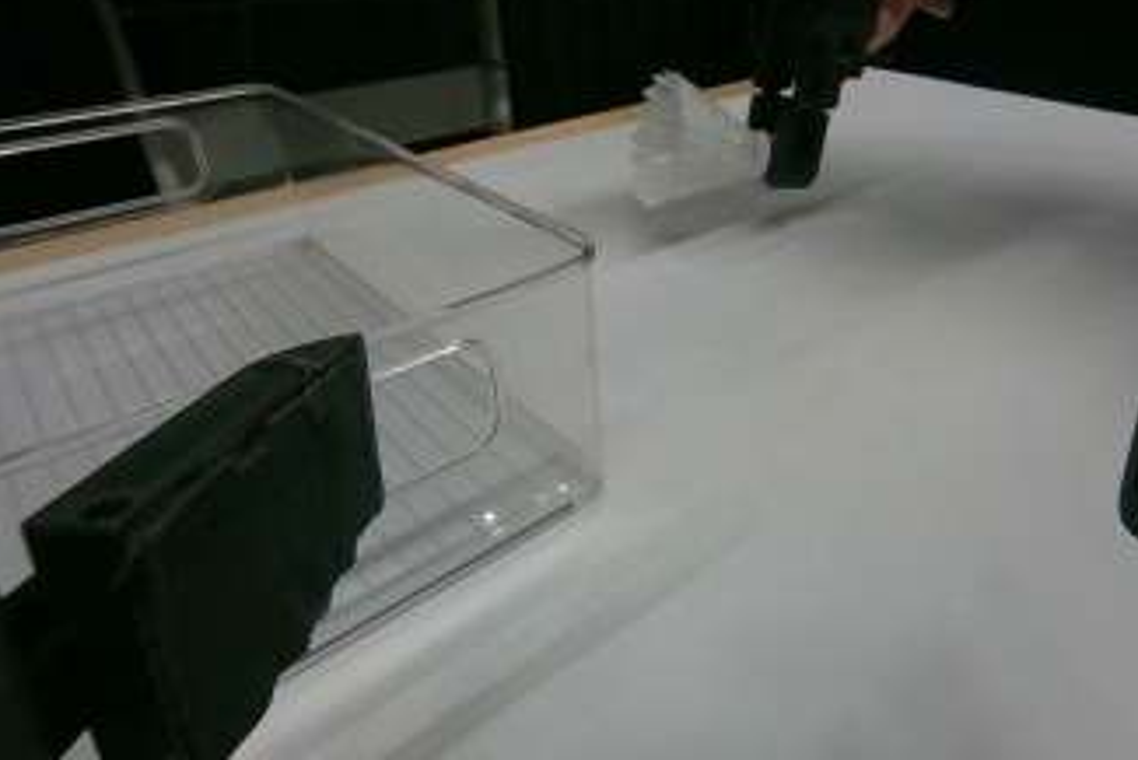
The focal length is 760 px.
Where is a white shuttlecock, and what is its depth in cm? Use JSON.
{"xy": [698, 152], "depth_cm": 35.7}
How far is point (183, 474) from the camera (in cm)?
6.1
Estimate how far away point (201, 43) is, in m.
1.798
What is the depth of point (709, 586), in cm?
19.9
